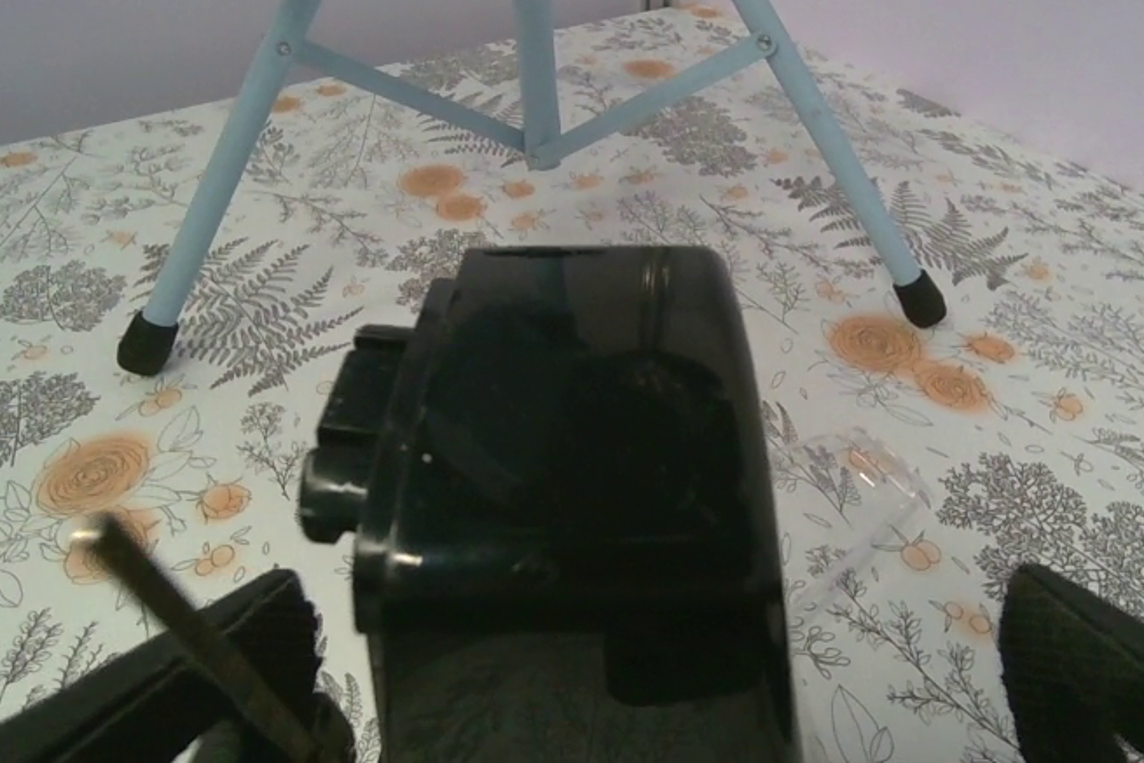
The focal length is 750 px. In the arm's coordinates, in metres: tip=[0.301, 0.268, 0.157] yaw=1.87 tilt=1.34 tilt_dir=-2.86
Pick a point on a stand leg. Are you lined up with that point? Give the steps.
Stand leg: pixel (147, 339)
Spot straight below the gripper: (662, 617)
Gap right in the picture ≈ -0.221 m
Gap up in the picture ≈ 0.199 m
Picture right, in the arm's axes = (cos(yaw), sin(yaw)) = (cos(1.87), sin(1.87)) = (-0.295, 0.956)
Picture up, in the arm's axes = (-sin(yaw), cos(yaw)) = (-0.956, -0.295)
Move = gap right · picture right + gap up · picture up = -0.221 · (-0.295, 0.956) + 0.199 · (-0.956, -0.295) = (-0.125, -0.270) m
New position = tip + move = (0.301, 0.268) + (-0.125, -0.270) = (0.176, -0.002) m
Distance to move = √((-0.125)² + (-0.270)²) = 0.298 m
Lined up (within 0.02 m)? 0.298 ≥ 0.02, so no
